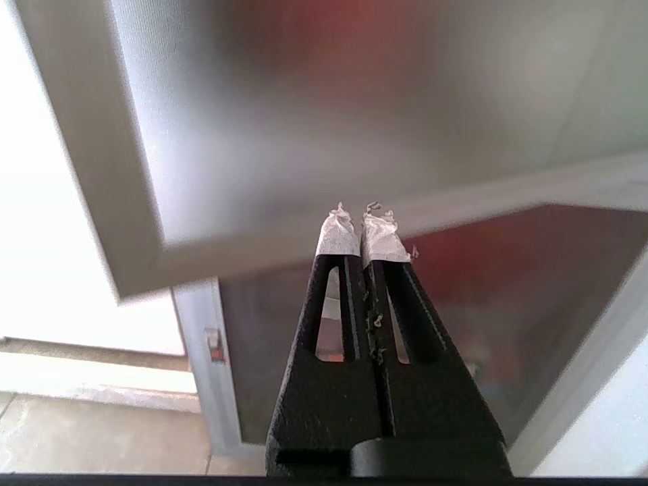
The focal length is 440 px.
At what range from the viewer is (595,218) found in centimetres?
50.9

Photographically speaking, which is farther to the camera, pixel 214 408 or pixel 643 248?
pixel 214 408

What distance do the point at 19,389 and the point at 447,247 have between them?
4.175 ft

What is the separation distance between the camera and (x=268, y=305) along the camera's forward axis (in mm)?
644

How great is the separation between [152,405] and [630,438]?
3.591 ft

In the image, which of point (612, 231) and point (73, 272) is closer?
point (612, 231)

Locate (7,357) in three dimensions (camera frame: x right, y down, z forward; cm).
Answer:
(-83.4, 30.2, 112.8)

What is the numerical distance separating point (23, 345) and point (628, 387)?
4.355 ft

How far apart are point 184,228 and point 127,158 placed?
0.170 ft

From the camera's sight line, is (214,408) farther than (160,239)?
Yes

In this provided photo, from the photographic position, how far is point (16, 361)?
3.728ft

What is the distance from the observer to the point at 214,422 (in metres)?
0.870

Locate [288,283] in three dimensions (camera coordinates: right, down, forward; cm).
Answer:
(-5.0, 5.8, 61.2)

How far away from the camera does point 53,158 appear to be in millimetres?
775

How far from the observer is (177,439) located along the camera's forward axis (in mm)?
1140

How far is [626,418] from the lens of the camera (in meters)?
0.601

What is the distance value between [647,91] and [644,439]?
47.5cm

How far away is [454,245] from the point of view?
1.789 ft

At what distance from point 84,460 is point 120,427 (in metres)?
0.108

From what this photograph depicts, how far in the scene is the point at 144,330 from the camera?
1057 mm

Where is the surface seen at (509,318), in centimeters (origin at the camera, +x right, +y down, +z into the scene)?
(26.2, 10.7, 61.3)

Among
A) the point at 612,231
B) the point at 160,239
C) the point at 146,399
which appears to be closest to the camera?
the point at 160,239

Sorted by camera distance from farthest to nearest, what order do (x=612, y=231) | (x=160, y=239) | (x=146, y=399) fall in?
(x=146, y=399)
(x=612, y=231)
(x=160, y=239)
